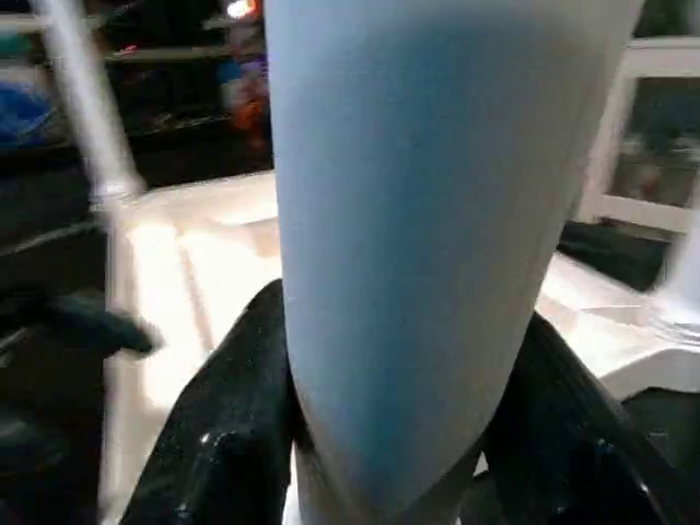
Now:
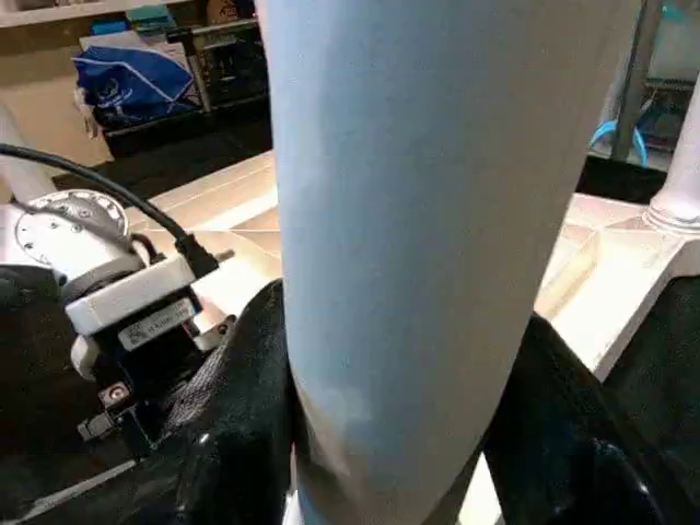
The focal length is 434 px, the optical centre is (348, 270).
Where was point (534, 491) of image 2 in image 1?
on the gripper
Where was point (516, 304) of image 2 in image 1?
on the gripper
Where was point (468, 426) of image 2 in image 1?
on the gripper
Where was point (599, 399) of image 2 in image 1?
on the gripper
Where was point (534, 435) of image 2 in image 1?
on the gripper
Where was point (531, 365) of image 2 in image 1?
on the gripper
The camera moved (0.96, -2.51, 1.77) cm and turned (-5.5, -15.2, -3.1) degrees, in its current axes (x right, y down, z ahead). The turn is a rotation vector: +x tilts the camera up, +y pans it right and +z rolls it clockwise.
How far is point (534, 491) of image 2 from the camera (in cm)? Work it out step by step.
Match in image 1: it moves with the camera, so can't triangulate
Depth ≈ 6.6 cm
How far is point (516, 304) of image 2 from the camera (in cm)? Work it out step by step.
Match in image 1: it moves with the camera, so can't triangulate
Depth ≈ 5.9 cm
